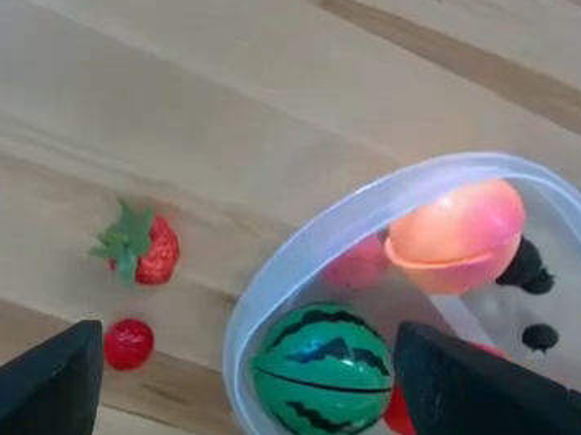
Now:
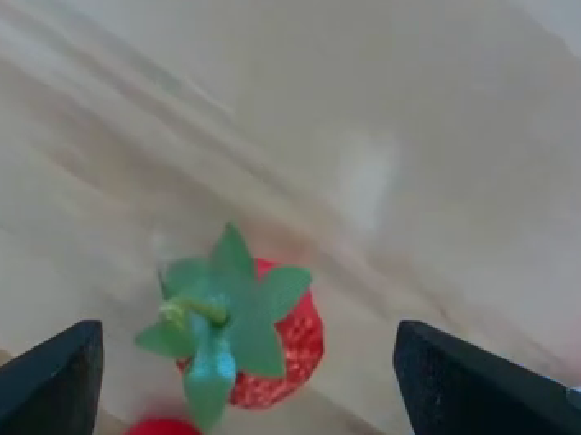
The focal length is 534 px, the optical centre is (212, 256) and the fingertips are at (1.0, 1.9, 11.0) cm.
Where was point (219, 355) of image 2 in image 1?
[129, 256]
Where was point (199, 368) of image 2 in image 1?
[124, 264]
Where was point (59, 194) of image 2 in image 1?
[44, 210]
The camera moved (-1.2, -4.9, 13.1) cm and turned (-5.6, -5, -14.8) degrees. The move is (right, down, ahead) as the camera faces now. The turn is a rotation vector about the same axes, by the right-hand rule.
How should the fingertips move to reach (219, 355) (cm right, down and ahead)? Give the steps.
Match in image 1: (129, 256)
Lens distortion: small
With the camera's turn undone = (129, 256) rotated by (5.6, 5, 14.8) degrees = (185, 189)
Disparity in y = 189 - 355 = -166 px
Pixels from centre = 189 - 256 = -67 px
Depth = (focal length * move down - pixels from centre * move ahead) / disparity = (534 * (-4.9) - (-67) * 13.1) / (-166) = (-2616.6 - (-877.7)) / (-166) = -1738.9 / (-166) = 10.5 cm
Right of the camera = (x - centre x) * depth / focal length = (219 - 212) * 10.5 / 534 = 0.1 cm
Down from the camera = (y - centre y) * depth / focal length = (355 - 256) * 10.5 / 534 = 1.9 cm
From the fingertips = (right, down, depth) - fingertips = (0.1, 1.9, 10.5) - (1.0, 1.9, 11.0) = (-0.9, 0.0, -0.5) cm
If I closed now, would that point be between the fingertips? yes
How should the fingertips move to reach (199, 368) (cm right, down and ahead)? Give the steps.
Match in image 1: (124, 264)
Lens distortion: small
With the camera's turn undone = (124, 264) rotated by (5.6, 5, 14.8) degrees = (178, 196)
Disparity in y = 196 - 368 = -172 px
Pixels from centre = 196 - 256 = -60 px
Depth = (focal length * move down - pixels from centre * move ahead) / disparity = (534 * (-4.9) - (-60) * 13.1) / (-172) = (-2616.6 - (-786)) / (-172) = -1830.6 / (-172) = 10.6 cm
Right of the camera = (x - centre x) * depth / focal length = (199 - 212) * 10.6 / 534 = -0.3 cm
Down from the camera = (y - centre y) * depth / focal length = (368 - 256) * 10.6 / 534 = 2.2 cm
From the fingertips = (right, down, depth) - fingertips = (-0.3, 2.2, 10.6) - (1.0, 1.9, 11.0) = (-1.3, 0.3, -0.4) cm
If I closed now, would that point be between the fingertips? yes
